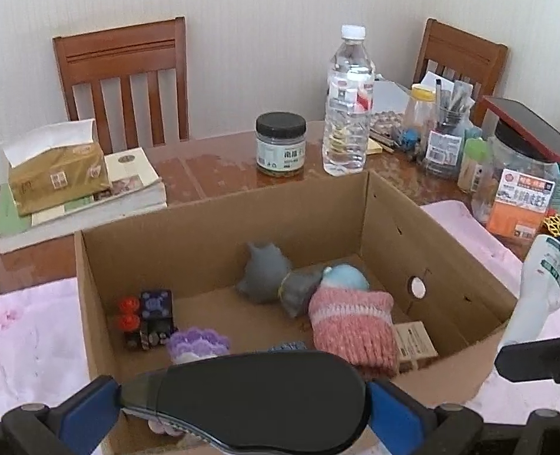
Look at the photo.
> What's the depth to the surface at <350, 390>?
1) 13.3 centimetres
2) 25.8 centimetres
1
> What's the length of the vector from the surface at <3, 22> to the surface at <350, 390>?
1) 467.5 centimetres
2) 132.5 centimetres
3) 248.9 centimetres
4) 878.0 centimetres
2
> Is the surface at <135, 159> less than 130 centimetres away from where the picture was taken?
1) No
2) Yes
2
